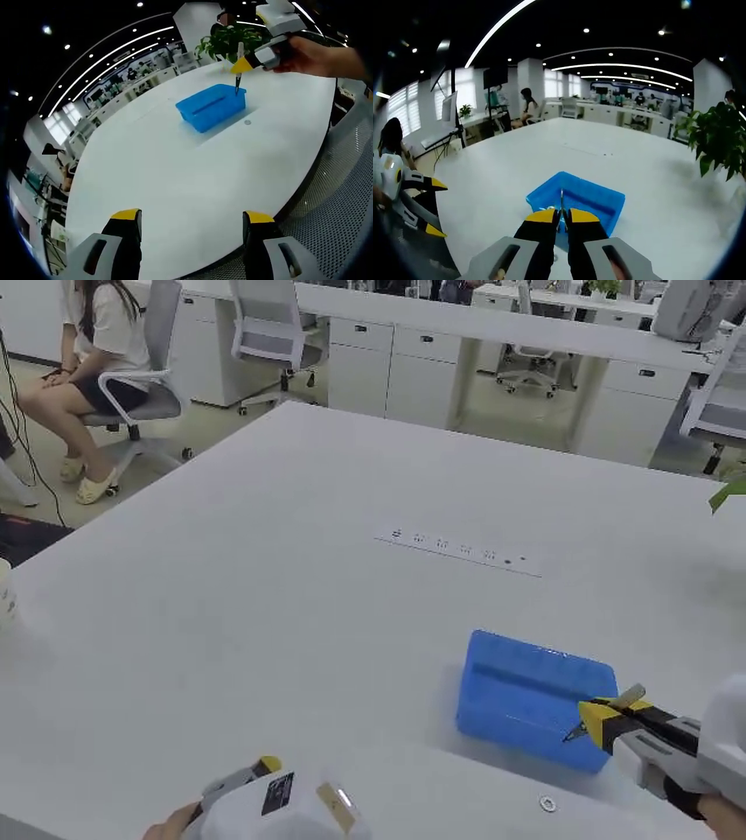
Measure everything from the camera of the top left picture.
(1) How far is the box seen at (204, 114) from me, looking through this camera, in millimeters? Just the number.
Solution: 255
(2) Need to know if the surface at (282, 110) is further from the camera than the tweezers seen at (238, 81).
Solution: Yes
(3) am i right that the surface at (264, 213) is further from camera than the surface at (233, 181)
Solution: No
